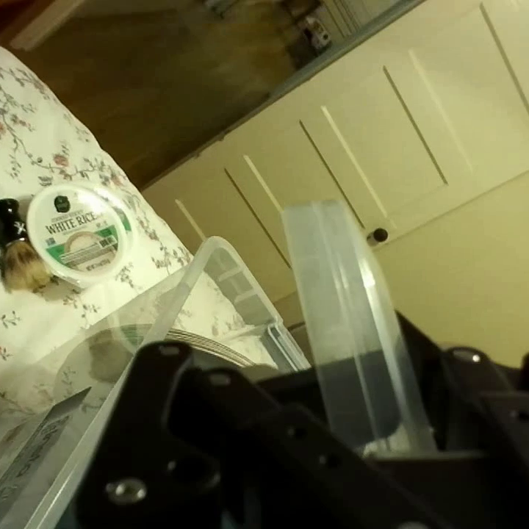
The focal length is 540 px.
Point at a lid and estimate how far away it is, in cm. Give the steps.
Position in the image: (80, 239)
Edge pixels: (46, 188), (112, 276)
Apparent span = √((112 - 46)² + (276 - 188)²) = 110 px
Actual span ≈ 13.2 cm
Distance from the camera = focal length × actual span / apparent span = 540 × 13.2 / 110 = 64.8 cm
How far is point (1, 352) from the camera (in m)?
0.56
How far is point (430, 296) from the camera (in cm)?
217.5
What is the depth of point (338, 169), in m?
2.05
